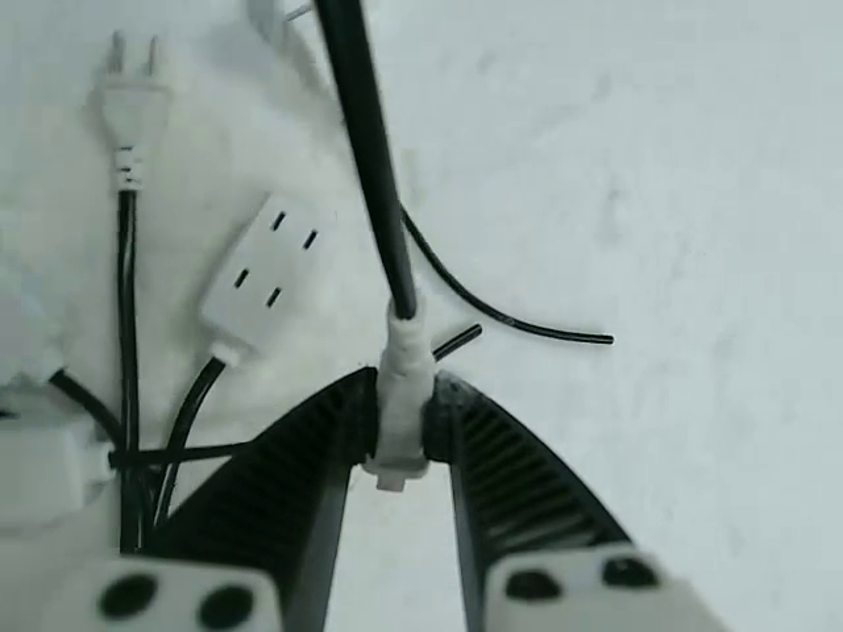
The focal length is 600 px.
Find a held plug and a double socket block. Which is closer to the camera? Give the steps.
Held plug: at (406, 353), depth ≈ 11.9 cm
Double socket block: at (270, 277), depth ≈ 19.8 cm
Depths: 11.9 < 19.8
Closer to the camera: held plug
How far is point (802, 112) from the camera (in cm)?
24.1
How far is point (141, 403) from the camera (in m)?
0.205
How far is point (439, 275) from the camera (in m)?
0.219
